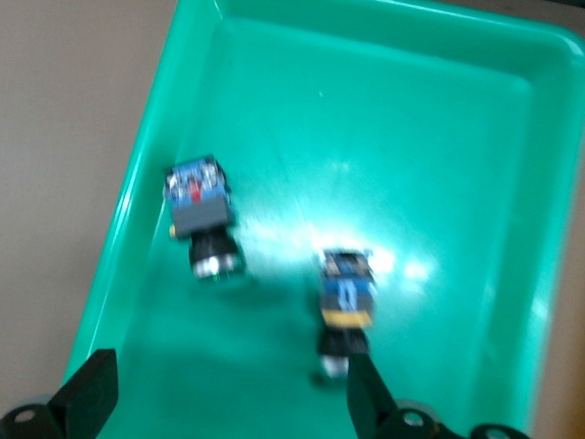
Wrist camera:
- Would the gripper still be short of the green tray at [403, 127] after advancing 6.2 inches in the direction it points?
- no
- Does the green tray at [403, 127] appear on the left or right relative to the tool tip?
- right
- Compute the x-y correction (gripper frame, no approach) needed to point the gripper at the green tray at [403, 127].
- right by 4.0 inches; up by 4.2 inches
